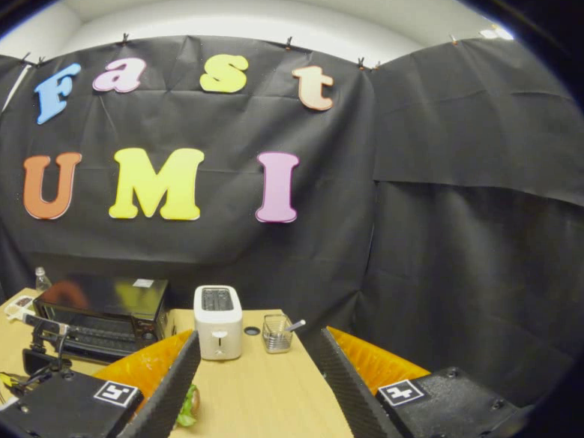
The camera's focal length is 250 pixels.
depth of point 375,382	80mm
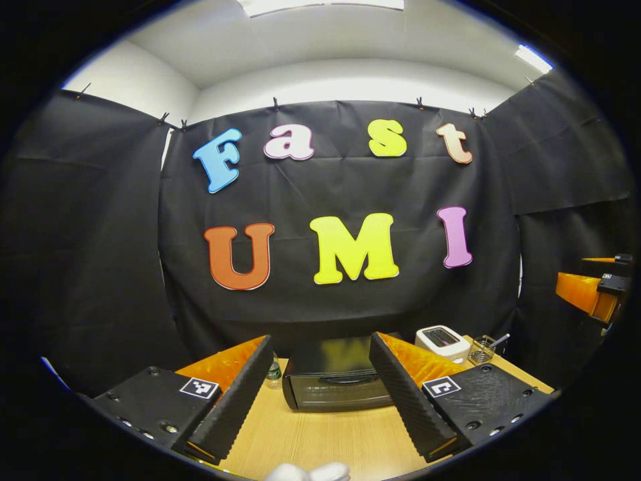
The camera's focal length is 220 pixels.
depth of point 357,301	769mm
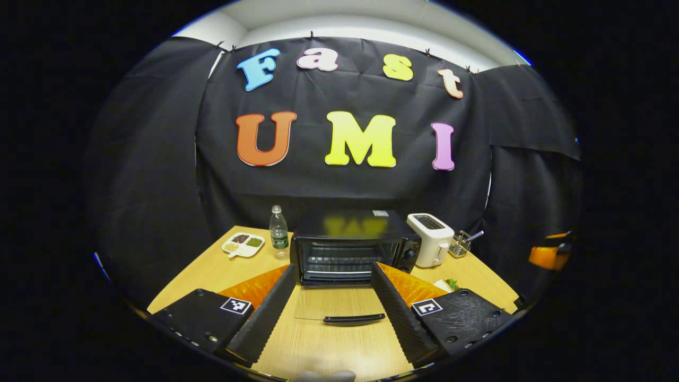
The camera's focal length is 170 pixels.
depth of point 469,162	744mm
